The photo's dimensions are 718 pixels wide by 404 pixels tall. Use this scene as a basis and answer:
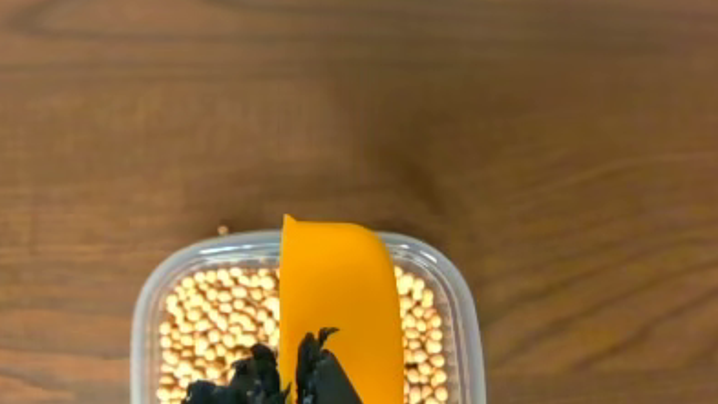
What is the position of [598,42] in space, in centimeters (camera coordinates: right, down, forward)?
(15.4, -10.4, 41.1)

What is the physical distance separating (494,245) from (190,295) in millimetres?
183

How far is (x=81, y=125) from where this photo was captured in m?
0.359

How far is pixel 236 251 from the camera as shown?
28.3cm

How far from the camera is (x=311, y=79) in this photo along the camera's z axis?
15.10 inches

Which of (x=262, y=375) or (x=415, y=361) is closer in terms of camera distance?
(x=262, y=375)

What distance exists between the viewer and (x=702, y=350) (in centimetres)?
36.8

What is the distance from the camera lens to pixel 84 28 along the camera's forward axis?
1.233ft

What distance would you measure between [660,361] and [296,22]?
298mm

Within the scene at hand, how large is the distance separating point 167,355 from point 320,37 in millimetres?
226

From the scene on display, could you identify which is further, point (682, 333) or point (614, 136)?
point (614, 136)

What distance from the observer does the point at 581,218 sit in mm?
379

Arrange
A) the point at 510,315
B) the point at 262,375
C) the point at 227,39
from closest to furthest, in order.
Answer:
the point at 262,375 < the point at 510,315 < the point at 227,39

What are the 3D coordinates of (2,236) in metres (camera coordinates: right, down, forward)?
(-0.220, 0.022, 0.338)

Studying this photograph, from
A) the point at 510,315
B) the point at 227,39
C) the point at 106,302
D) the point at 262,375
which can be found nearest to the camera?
the point at 262,375

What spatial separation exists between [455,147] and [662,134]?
12.9 centimetres

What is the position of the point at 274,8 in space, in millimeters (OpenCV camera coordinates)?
(-58, -131, 393)

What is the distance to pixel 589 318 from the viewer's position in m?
0.365

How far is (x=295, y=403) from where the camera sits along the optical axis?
0.081 m

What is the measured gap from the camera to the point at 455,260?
0.365 meters

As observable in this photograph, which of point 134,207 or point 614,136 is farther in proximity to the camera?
point 614,136

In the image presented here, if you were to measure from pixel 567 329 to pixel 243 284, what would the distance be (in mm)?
191

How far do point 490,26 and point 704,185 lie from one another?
162 millimetres
